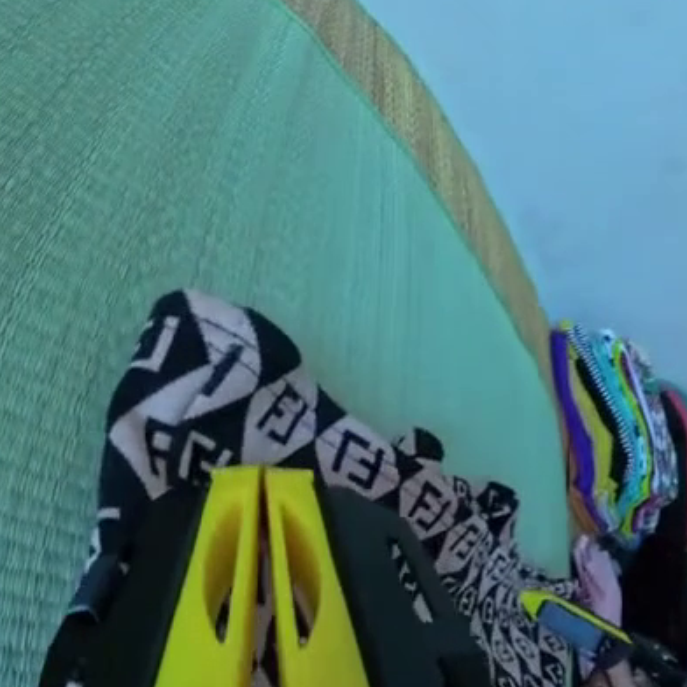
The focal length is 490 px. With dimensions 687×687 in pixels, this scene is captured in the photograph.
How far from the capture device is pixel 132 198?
0.238 m

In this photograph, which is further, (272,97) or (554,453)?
(554,453)

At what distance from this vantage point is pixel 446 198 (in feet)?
2.434

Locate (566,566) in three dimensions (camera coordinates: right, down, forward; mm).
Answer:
(494, 439, 918)

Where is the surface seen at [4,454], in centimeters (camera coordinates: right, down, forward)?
(-11.9, 3.3, 14.3)

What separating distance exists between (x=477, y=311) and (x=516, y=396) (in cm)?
17.5

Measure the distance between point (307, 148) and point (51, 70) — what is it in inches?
9.18

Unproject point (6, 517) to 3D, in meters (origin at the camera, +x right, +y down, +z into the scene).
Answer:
(-0.116, 0.054, 0.134)

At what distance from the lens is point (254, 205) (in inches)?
12.89

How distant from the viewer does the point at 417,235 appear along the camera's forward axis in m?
0.582

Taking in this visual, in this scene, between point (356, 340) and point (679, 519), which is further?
point (679, 519)

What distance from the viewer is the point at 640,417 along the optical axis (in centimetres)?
107.2

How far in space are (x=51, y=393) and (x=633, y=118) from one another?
1.104m

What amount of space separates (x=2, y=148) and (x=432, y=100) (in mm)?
853

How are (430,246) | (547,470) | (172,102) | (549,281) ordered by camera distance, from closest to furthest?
(172,102) → (430,246) → (547,470) → (549,281)

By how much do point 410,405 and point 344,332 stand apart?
0.106 meters

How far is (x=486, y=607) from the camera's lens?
385 millimetres

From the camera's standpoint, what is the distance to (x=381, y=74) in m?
0.682

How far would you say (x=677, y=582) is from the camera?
119.0 cm

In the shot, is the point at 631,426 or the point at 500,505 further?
the point at 631,426

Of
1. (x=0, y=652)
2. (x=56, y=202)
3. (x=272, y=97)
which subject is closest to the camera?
(x=0, y=652)

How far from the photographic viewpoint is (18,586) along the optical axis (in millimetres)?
128

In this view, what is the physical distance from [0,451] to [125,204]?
0.141 m
